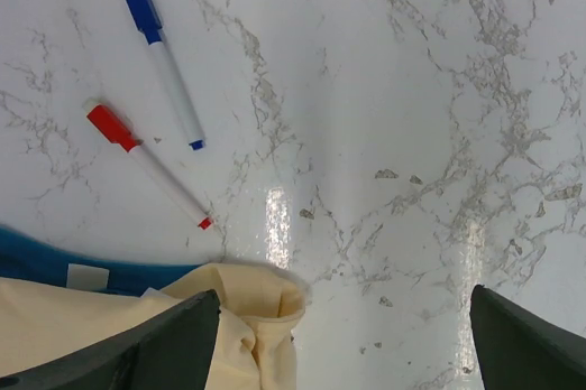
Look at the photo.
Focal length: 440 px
to reach the red marker at (x=145, y=161) do the jaws go right?
a. Yes b. No
-> b
Left of the end effector or right of it, where's the blue cloth at (x=27, y=261)?
a. right b. left
-> b
How far is the blue marker at (x=162, y=65) laterally from where the fingertips are?
a. 0.119 m to the left b. 0.119 m to the right
-> a
How far does the TCP still need to travel forward to reach the level of the red marker at (x=145, y=161)?
a. 0.365 m b. 0.234 m c. 0.150 m
-> c
I'd like the distance from the camera to the blue marker at (x=162, y=65).
a. 0.184 m b. 0.076 m c. 0.118 m d. 0.285 m
-> d
